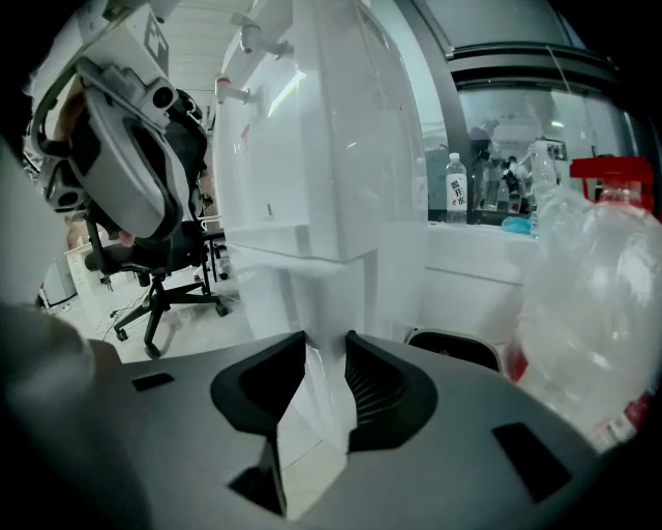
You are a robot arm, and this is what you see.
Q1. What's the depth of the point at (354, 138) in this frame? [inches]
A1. Depth: 3.9 inches.

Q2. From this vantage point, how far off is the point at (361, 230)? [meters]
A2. Roughly 0.113 meters from the viewpoint.

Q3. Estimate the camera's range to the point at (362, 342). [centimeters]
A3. That's 9.2 centimeters.

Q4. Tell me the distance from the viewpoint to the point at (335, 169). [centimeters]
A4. Roughly 9.0 centimeters from the viewpoint.

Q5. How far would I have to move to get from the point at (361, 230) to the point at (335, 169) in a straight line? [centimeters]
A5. About 4.6 centimeters, straight-line.

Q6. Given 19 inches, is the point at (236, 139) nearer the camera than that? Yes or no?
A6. yes

